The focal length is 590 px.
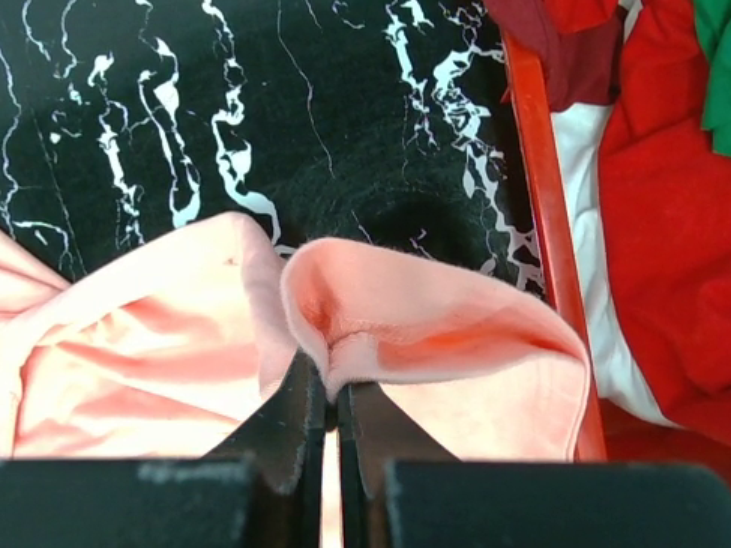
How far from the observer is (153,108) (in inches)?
14.19

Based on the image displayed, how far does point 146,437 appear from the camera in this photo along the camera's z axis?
0.351 metres

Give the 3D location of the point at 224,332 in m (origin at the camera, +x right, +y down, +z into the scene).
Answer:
(-0.083, 0.034, 0.341)

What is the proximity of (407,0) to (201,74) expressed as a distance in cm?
13.1

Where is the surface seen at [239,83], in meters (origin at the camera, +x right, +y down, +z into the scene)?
(-0.077, -0.116, 0.356)

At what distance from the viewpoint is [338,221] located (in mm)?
355

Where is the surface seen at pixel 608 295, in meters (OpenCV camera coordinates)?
(0.131, 0.011, 0.321)

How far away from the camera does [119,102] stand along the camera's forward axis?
362 millimetres

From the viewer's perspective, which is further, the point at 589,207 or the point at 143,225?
the point at 143,225

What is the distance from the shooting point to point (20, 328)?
0.346m

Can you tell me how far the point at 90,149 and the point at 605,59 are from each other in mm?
305

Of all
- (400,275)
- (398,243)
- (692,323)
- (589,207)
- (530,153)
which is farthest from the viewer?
(398,243)

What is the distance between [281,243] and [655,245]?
206mm

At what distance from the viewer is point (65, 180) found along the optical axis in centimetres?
36.7

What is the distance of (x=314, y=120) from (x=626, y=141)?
0.571 feet

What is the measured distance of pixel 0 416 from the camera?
14.38 inches

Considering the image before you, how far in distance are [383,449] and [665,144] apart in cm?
28.0

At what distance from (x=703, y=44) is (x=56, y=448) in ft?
1.382

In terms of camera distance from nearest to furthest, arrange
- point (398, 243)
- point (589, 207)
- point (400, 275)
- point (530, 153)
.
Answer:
point (400, 275)
point (530, 153)
point (589, 207)
point (398, 243)

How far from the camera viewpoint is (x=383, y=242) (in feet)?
1.160

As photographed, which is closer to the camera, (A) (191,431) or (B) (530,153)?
(B) (530,153)

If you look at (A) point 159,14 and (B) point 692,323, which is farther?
(A) point 159,14

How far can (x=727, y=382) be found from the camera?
0.938 ft
